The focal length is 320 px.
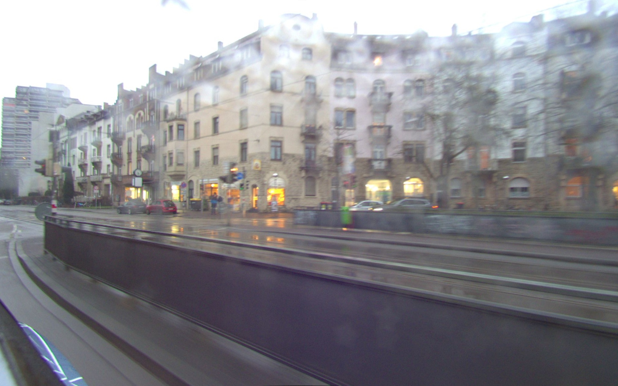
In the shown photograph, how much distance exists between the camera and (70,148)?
235 feet

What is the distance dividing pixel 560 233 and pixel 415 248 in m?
3.93

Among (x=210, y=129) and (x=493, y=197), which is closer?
(x=493, y=197)

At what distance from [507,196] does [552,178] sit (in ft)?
13.7

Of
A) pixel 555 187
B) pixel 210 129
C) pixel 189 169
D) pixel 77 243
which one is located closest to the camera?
pixel 77 243

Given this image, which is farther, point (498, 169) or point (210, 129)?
point (210, 129)

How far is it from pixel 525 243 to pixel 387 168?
25.0 m

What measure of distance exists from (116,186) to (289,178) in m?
37.4

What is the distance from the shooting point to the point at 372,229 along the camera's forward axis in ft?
41.4

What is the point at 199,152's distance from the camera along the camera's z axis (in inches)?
1523

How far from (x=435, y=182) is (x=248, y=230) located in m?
25.8

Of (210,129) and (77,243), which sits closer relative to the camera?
(77,243)

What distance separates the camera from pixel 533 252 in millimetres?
7873

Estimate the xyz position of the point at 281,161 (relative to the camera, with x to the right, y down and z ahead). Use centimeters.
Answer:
(-226, -301, 3240)

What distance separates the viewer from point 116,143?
54.7 meters

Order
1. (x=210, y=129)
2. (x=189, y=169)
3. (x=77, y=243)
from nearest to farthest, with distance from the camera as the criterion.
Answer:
(x=77, y=243) < (x=210, y=129) < (x=189, y=169)

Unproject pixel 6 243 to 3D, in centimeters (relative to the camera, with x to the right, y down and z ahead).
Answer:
(-988, 168, 1066)

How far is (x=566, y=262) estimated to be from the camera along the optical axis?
7141 mm

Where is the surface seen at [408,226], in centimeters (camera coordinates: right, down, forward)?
(382, 124, 1174)

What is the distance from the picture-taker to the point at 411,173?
113 feet

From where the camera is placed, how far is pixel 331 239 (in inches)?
446

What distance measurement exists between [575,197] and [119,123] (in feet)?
207

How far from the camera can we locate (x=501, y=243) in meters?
9.42
